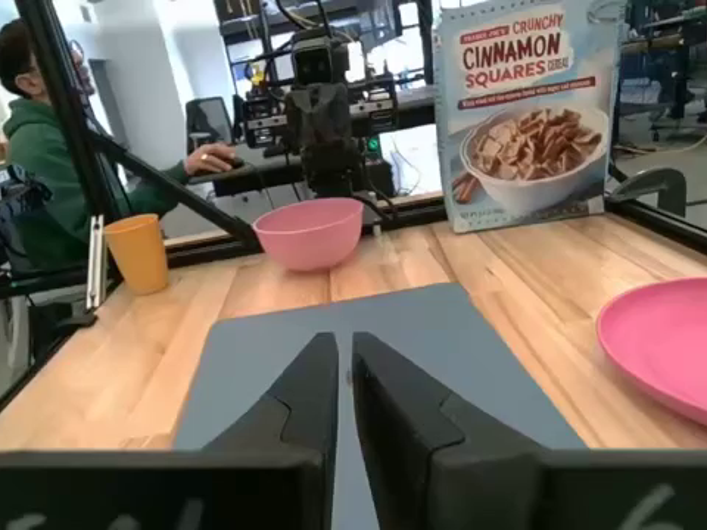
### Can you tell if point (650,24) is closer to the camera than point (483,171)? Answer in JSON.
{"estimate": false}

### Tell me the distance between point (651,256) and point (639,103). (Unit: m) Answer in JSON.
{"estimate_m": 4.870}

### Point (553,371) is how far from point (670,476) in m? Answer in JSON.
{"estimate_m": 0.373}

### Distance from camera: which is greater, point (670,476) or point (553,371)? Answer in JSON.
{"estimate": "point (553,371)"}

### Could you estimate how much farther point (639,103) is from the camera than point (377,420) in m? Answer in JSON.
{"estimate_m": 4.517}

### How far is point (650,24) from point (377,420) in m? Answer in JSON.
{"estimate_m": 5.418}

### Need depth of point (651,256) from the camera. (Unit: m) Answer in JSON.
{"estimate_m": 0.540}

